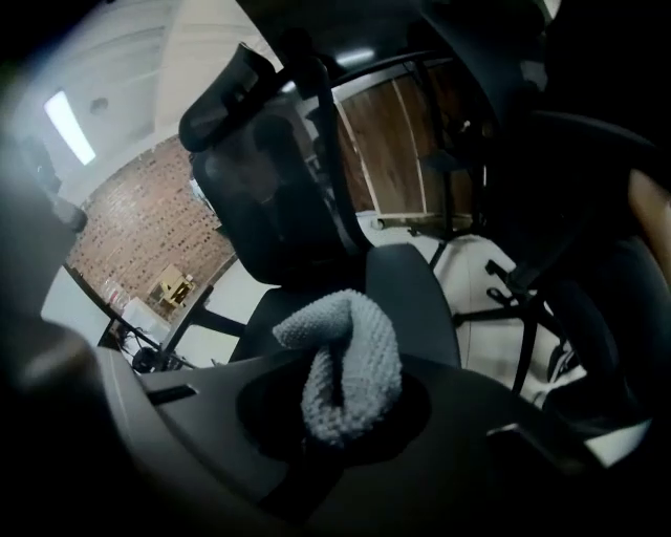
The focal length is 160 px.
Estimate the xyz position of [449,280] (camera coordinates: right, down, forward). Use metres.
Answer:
(0.648, 0.071, 0.797)

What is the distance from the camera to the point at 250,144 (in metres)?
0.28

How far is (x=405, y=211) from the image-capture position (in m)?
1.11

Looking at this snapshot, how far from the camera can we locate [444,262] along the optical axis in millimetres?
889

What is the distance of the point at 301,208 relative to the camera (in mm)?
369

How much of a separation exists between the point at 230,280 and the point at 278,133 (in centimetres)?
245.6

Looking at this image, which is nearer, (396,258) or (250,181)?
(396,258)

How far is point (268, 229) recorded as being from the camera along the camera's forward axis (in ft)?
1.39

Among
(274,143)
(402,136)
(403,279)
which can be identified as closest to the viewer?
(403,279)

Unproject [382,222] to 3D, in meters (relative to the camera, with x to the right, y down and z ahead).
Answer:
(0.411, -0.408, 1.361)

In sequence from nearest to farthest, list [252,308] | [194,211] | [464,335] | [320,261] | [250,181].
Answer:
1. [250,181]
2. [320,261]
3. [464,335]
4. [252,308]
5. [194,211]

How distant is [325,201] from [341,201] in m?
0.04

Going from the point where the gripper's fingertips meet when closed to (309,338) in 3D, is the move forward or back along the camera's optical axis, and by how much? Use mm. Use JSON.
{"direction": "back", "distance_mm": 26}

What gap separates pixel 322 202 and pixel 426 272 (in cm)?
27.9

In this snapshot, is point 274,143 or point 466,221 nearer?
point 274,143

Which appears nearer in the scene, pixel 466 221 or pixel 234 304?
pixel 466 221

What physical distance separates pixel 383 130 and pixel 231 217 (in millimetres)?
955

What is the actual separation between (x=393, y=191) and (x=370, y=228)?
493mm

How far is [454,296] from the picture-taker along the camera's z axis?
724mm

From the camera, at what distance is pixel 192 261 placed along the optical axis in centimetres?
213.5

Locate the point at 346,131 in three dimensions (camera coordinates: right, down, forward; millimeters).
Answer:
(68, -928, 876)

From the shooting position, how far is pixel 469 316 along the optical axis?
21.17 inches

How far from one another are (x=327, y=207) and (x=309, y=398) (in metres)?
0.35

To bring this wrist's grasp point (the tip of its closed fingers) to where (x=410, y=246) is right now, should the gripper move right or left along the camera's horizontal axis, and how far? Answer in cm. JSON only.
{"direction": "right", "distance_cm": 10.6}

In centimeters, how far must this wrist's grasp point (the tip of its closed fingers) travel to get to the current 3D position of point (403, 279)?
10.8

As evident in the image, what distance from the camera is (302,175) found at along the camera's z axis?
31.8 cm

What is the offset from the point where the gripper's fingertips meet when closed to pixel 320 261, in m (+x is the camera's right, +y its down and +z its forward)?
(-0.041, -0.073, 0.360)
